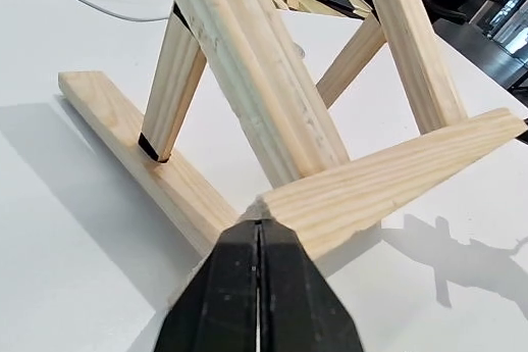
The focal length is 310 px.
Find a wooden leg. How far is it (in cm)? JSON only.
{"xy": [435, 102], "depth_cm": 19.4}
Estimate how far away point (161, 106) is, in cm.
18.7
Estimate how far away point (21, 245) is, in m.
0.191
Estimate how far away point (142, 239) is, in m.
0.223
